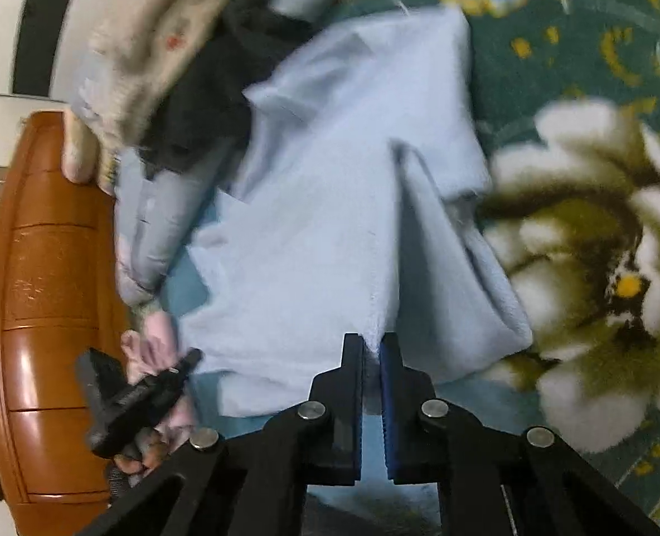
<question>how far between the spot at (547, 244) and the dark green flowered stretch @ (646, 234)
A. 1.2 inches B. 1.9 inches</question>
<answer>B.</answer>
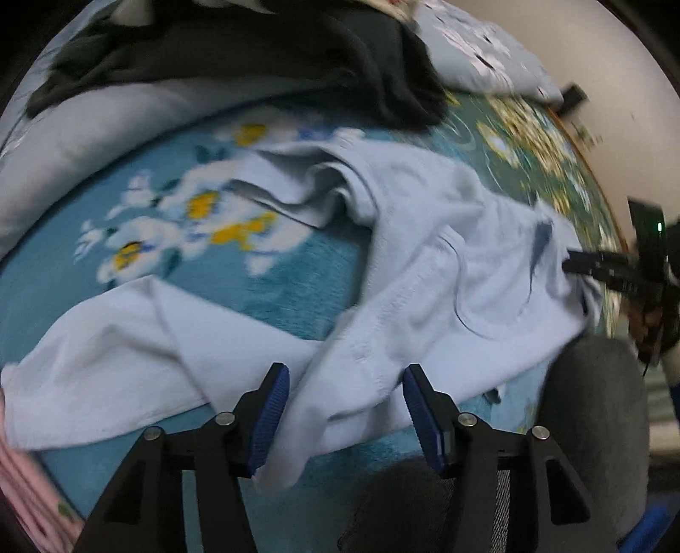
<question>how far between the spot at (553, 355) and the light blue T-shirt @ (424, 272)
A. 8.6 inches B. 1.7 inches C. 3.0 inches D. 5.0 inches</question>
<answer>A.</answer>
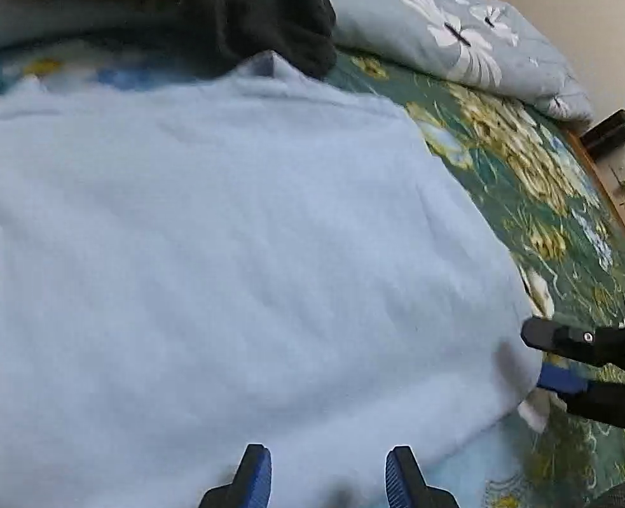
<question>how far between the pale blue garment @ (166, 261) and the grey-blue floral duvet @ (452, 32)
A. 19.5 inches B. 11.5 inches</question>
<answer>A.</answer>
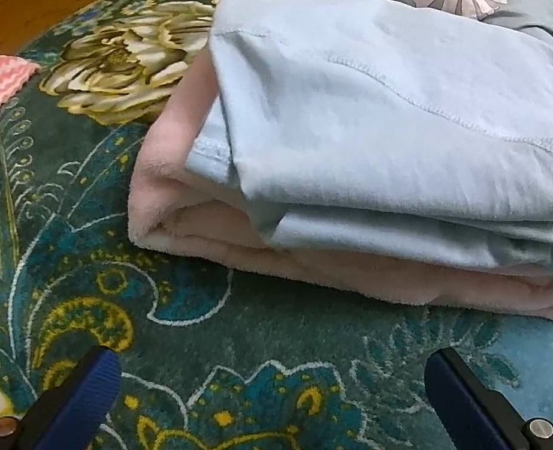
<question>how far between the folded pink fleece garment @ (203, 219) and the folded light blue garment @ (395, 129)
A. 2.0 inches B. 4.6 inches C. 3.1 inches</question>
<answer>B.</answer>
